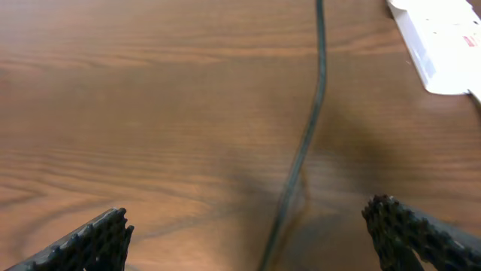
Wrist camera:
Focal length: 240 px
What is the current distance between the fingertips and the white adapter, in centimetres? 29.2 centimetres.
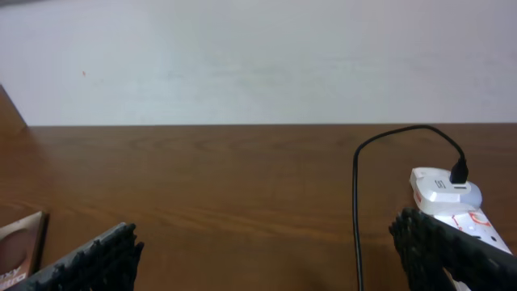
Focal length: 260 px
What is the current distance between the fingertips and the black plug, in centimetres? 35.4 centimetres.
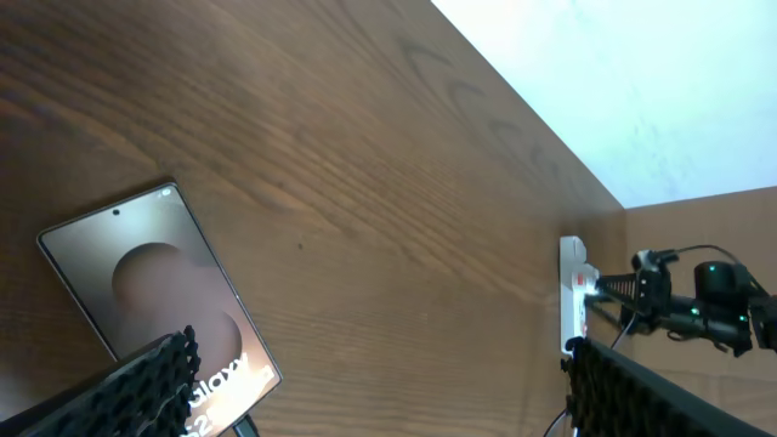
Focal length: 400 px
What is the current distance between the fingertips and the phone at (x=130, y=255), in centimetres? 20.7 centimetres.
